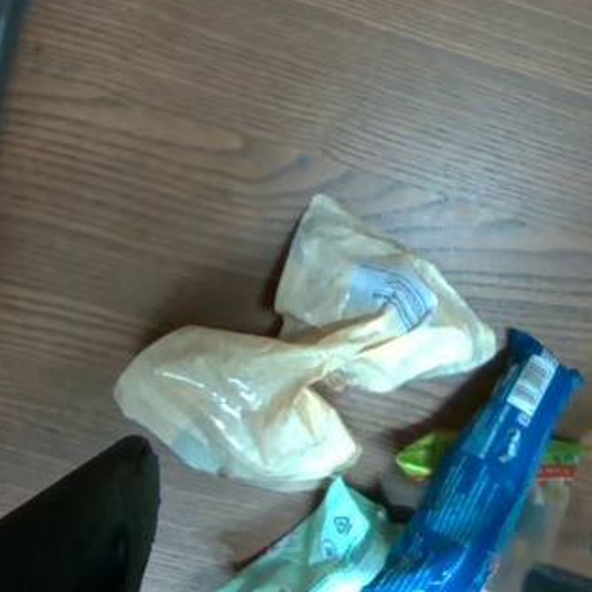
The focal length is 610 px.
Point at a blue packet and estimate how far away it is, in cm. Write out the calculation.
Pixel: (453, 538)
Endpoints: (441, 459), (521, 505)
Size in the image = sqrt((521 - 441)^2 + (505 - 459)^2) = 92 px
True size: about 5.0 cm
Depth = focal length * true size / size in the image = 610 * 5.0 / 92 = 33.2 cm
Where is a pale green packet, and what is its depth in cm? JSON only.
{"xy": [329, 557], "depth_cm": 34.6}
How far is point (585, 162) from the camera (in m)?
0.406
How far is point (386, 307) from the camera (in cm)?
33.5
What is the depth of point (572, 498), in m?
0.413
